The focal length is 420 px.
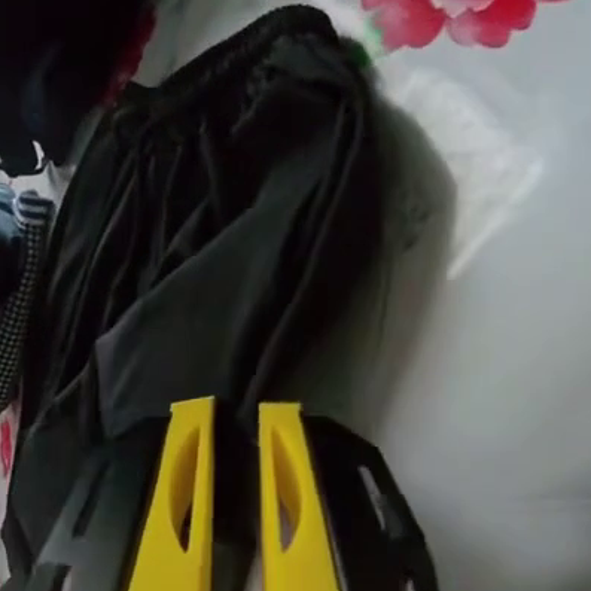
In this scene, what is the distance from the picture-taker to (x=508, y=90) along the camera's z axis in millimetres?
213

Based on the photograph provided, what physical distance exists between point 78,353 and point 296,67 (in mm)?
385

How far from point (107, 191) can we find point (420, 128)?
14.07 inches

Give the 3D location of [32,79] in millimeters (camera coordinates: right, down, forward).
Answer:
(-399, -388, 580)

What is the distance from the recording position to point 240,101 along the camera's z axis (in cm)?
31.4

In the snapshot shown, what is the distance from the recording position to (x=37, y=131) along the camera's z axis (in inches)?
26.35

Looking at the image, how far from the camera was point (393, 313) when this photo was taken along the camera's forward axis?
0.235 metres

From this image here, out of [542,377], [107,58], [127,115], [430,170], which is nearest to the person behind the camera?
[542,377]

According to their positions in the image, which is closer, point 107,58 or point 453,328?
point 453,328

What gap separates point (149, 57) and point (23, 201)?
407 mm

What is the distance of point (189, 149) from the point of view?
1.143 ft

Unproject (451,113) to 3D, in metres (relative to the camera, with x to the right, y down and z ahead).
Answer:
(0.092, -0.107, 0.235)

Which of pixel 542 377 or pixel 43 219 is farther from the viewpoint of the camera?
pixel 43 219

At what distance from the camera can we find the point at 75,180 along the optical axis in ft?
1.660

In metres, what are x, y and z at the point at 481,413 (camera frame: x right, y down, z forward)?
(0.090, 0.050, 0.188)

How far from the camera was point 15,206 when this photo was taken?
753mm

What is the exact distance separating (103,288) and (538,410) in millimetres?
418

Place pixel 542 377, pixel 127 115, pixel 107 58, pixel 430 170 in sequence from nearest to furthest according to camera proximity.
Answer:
1. pixel 542 377
2. pixel 430 170
3. pixel 127 115
4. pixel 107 58

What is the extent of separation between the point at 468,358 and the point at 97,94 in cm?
71.2

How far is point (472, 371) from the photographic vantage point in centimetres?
19.8

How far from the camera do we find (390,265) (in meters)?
0.244

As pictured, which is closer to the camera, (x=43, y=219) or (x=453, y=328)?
(x=453, y=328)

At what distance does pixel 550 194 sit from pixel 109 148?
43.6cm
